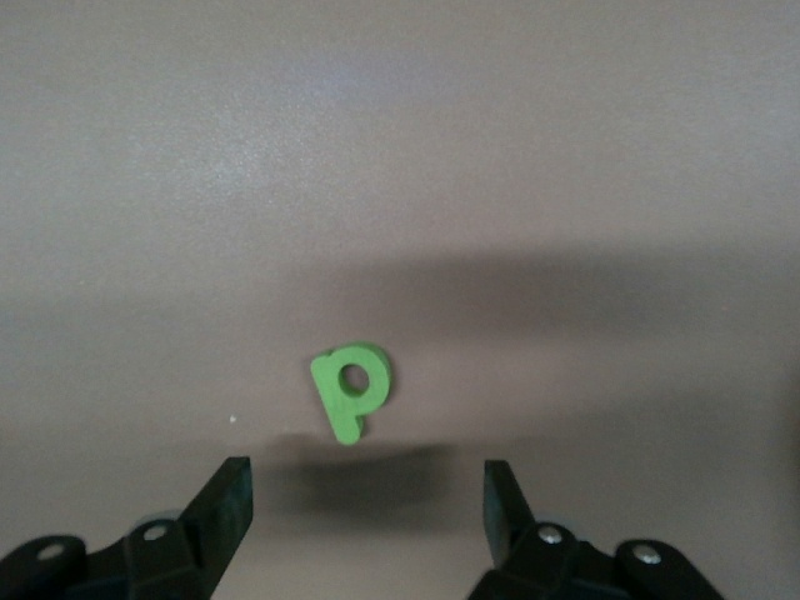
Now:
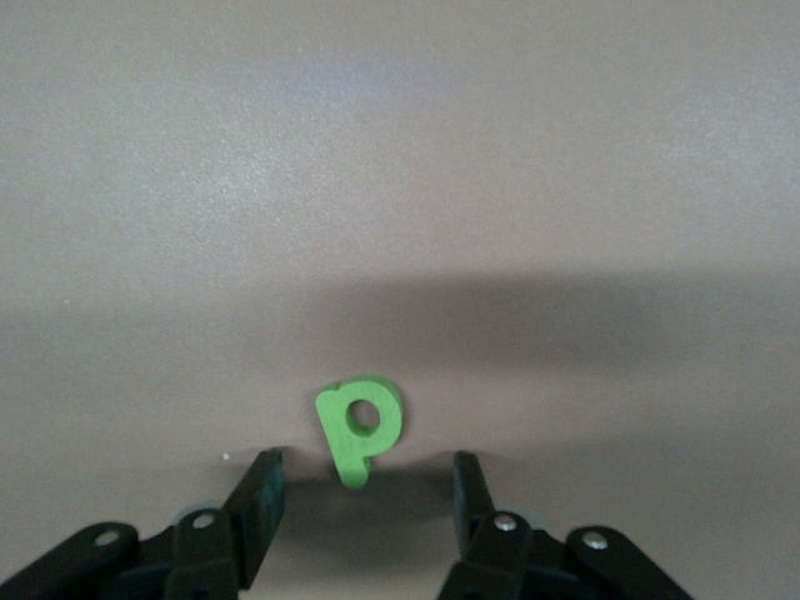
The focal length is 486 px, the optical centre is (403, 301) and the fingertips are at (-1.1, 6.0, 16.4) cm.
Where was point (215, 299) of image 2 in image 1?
[216, 276]
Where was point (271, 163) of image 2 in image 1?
[262, 149]
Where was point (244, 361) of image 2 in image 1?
[245, 332]
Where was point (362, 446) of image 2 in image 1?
[354, 406]
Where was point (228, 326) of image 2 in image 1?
[228, 301]
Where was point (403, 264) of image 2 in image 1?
[386, 239]
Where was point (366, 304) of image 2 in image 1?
[355, 277]
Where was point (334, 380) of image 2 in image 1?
[327, 347]
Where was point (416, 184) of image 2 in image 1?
[396, 164]
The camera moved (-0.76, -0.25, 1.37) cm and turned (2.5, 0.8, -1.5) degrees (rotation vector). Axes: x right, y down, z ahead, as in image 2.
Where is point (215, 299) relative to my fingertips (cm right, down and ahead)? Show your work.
Same point in image 1: (216, 276)
Lens distortion: small
Without the rotation = (216, 276) rotated by (-2.5, -0.8, 1.5) degrees = (209, 292)
Disparity in y = 292 - 299 = -7 px, too small to triangulate
Depth by eye ≈ 15.4 cm
Right of the camera = (x - centre x) × depth / focal length = (215 - 403) × 15.4 / 486 = -6.0 cm
Down from the camera = (y - centre y) × depth / focal length = (299 - 301) × 15.4 / 486 = -0.1 cm
From the fingertips = (right, down, depth) - fingertips = (-6.0, -0.1, 15.4) - (-1.1, 6.0, 16.4) = (-4.9, -6.1, -1.0) cm
Between the fingers? no
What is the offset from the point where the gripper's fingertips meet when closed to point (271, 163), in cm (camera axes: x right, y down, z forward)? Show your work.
Same point in image 1: (262, 149)
Lens distortion: small
Without the rotation = (262, 149) rotated by (-2.5, -0.8, 1.5) degrees = (260, 168)
Disparity in x = 260 - 271 = -11 px
Pixels from centre = 260 - 403 = -143 px
Depth = (focal length × move right - pixels from centre × move ahead) / disparity = (486 × (-0.76) - (-143) × 1.37) / (-11) = (-369.36 - (-195.91)) / (-11) = -173.45 / (-11) = 15.8 cm
Right of the camera = (x - centre x) × depth / focal length = (271 - 403) × 15.8 / 486 = -4.3 cm
Down from the camera = (y - centre y) × depth / focal length = (163 - 301) × 15.8 / 486 = -4.5 cm
From the fingertips = (right, down, depth) - fingertips = (-4.3, -4.5, 15.8) - (-1.1, 6.0, 16.4) = (-3.2, -10.5, -0.6) cm
Between the fingers? no
